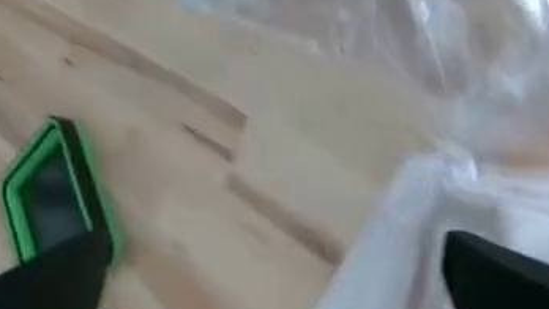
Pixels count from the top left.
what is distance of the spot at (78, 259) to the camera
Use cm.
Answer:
~8.8 centimeters
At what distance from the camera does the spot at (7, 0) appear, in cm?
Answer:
~42.2 centimeters
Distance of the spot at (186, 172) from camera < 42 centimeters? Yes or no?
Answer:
yes
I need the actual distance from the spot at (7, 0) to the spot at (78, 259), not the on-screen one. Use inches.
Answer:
~16.4 inches
